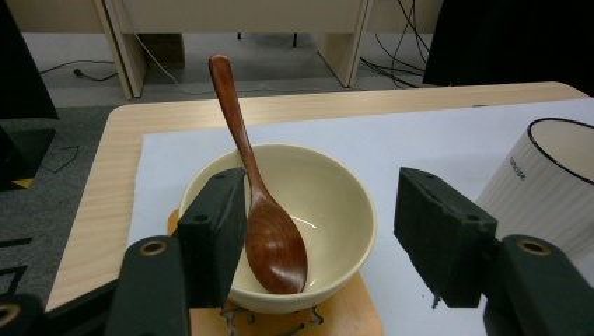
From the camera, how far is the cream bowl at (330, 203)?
23.3 cm
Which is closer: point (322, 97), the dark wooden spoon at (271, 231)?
the dark wooden spoon at (271, 231)
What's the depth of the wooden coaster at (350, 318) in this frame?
20.6 cm
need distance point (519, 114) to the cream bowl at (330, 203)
38.1 cm
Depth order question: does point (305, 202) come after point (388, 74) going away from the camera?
no
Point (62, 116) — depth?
140.1 cm
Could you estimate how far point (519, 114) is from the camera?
44.0 cm
